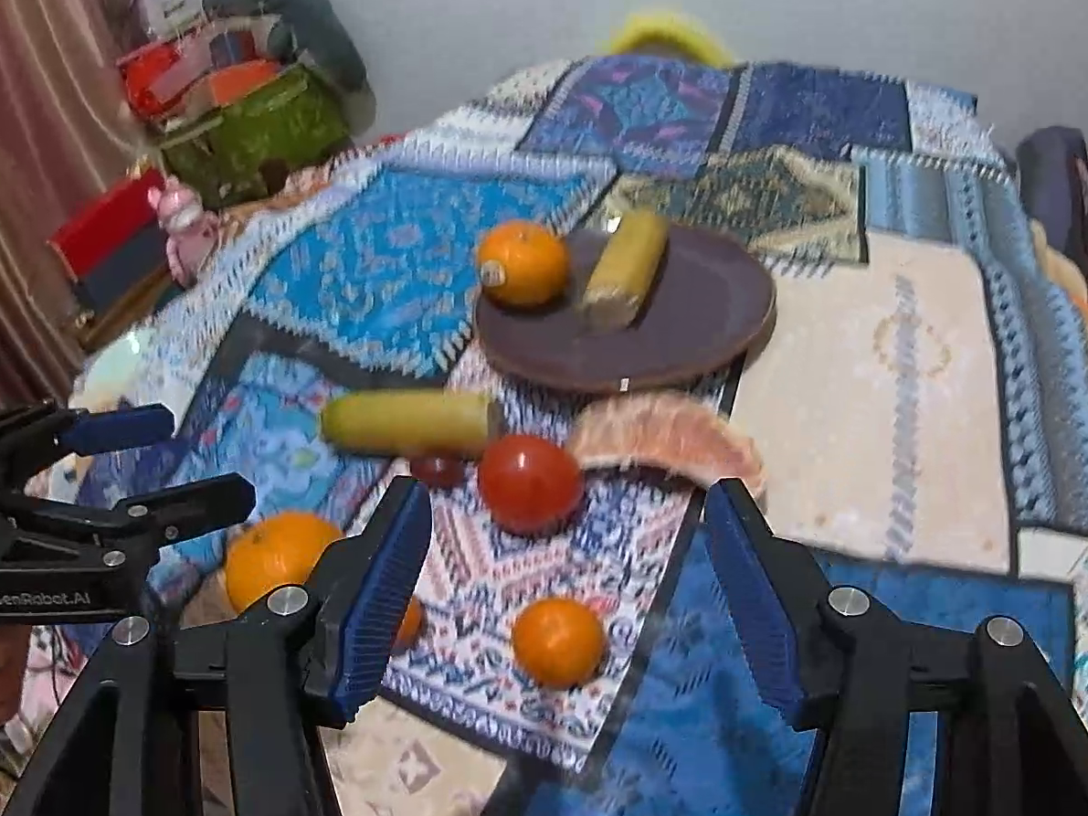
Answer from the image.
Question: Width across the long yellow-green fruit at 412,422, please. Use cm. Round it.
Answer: My estimate is 4 cm.

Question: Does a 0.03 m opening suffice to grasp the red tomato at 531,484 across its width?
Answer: no

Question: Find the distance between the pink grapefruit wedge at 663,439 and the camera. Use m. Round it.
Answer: 0.26 m from the camera.

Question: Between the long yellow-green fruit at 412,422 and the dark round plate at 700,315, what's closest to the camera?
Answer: The long yellow-green fruit is nearer the lens.

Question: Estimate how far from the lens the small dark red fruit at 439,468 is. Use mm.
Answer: It's roughly 287 mm from the lens.

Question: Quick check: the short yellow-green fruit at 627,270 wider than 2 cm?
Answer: yes

